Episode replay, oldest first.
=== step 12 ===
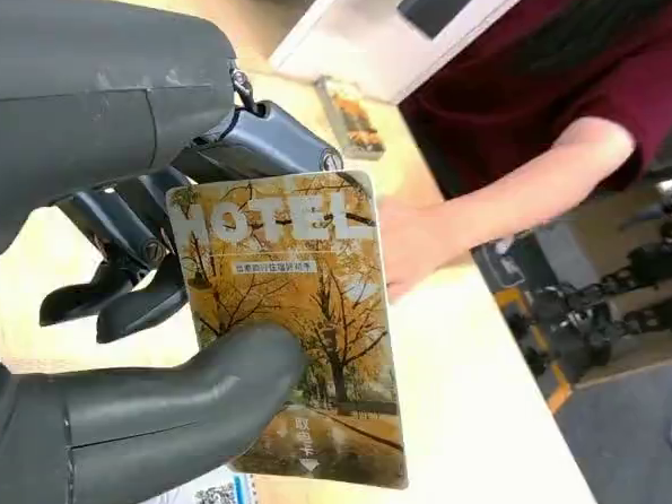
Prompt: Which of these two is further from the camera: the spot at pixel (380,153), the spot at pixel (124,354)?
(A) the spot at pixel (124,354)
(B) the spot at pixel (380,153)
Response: B

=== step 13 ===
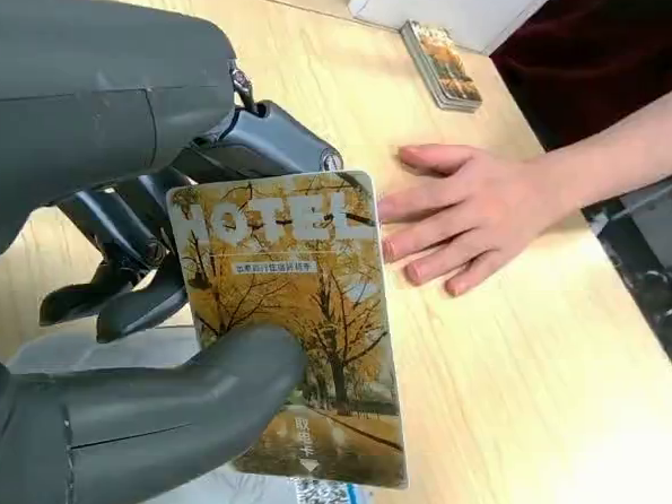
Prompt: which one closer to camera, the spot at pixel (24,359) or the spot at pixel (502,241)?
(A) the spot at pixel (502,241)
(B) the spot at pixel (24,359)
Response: B

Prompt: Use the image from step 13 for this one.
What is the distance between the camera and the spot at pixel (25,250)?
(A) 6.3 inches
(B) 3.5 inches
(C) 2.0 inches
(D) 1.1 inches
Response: A

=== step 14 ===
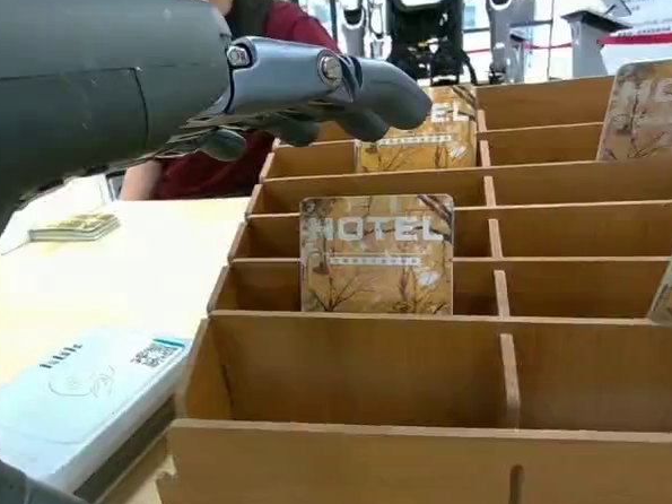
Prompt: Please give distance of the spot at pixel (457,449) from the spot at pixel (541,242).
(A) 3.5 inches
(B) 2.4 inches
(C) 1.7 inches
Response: A

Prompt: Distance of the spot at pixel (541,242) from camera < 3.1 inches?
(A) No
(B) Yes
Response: A

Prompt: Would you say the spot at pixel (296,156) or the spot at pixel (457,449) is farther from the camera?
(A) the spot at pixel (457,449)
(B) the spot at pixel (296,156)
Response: B

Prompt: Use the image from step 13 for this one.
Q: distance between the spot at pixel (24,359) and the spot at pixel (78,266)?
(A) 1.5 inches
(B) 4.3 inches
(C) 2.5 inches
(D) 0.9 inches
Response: A

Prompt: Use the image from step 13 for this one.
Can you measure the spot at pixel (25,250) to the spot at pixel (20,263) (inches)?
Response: 0.2 inches

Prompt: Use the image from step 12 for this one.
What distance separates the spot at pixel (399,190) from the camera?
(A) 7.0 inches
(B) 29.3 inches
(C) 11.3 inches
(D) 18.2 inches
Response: D

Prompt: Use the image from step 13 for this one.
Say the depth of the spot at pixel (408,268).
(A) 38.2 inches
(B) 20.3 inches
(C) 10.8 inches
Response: C

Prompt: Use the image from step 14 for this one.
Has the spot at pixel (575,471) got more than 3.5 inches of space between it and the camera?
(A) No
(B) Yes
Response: B

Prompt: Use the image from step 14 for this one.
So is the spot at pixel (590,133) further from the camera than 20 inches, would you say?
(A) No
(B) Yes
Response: A

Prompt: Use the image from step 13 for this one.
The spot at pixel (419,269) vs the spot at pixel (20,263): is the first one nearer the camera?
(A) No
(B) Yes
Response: A

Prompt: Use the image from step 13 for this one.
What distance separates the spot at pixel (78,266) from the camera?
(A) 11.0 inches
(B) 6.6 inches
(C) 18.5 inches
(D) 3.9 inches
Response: B

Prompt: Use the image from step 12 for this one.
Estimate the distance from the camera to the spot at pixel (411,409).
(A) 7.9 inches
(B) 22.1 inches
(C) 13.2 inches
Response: C

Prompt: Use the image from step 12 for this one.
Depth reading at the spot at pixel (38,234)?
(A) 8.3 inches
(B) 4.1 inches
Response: A

